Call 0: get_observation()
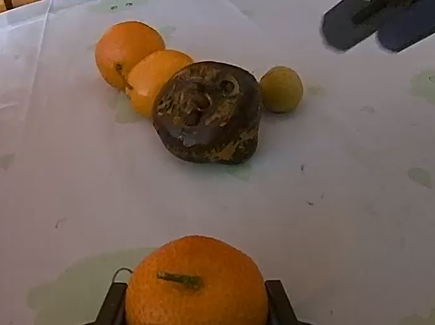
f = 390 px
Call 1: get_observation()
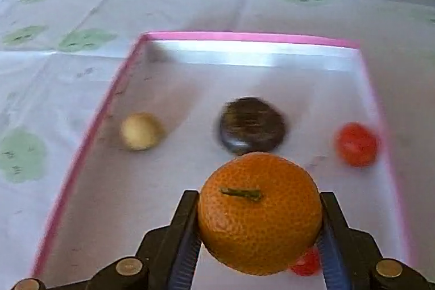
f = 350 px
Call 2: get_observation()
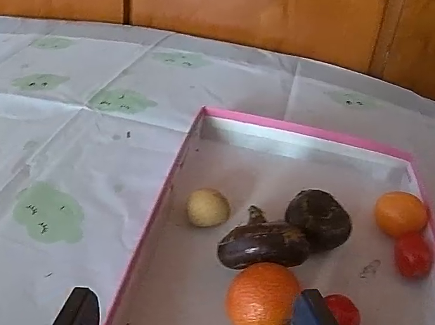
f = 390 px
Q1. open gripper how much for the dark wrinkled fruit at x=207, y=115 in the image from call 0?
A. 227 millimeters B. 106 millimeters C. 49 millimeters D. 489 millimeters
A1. C.

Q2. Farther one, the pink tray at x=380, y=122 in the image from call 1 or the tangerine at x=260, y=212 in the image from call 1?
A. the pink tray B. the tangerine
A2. A.

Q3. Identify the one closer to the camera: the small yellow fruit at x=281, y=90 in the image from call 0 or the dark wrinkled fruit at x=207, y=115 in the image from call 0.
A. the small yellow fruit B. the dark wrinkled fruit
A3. B.

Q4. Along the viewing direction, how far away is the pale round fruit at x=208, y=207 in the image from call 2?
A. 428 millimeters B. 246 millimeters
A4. B.

